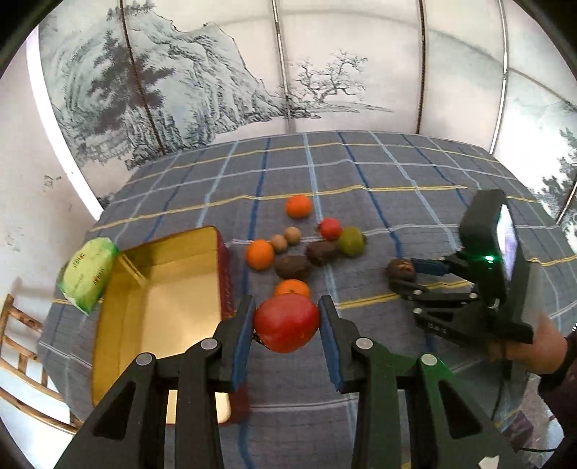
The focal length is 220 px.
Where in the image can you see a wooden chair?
(18, 346)

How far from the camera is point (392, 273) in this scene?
0.779ft

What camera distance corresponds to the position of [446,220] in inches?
12.07

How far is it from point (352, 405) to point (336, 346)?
147 mm

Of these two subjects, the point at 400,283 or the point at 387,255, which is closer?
the point at 400,283

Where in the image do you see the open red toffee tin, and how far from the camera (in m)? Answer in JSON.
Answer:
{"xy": [155, 299], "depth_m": 0.267}

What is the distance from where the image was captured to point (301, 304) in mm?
104

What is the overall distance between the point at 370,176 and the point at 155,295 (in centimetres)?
43.6

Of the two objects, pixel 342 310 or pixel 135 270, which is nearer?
pixel 342 310

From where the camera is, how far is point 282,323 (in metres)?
0.097

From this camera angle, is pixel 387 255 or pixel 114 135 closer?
pixel 387 255

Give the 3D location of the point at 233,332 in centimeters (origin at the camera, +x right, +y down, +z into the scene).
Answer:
(-2.1, 3.5, 8.2)

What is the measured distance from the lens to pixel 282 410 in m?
0.168

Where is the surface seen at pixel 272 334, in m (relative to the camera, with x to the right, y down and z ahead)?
(-0.007, 0.041, 0.096)

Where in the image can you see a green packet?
(88, 276)

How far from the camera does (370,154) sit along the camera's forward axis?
0.481 m

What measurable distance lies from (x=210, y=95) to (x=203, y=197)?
1.475 feet

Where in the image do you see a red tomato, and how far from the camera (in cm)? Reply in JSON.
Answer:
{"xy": [287, 322], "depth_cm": 9.7}

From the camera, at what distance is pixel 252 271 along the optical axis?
0.935 feet

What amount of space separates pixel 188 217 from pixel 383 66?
75.8cm

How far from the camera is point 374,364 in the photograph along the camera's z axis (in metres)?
0.060
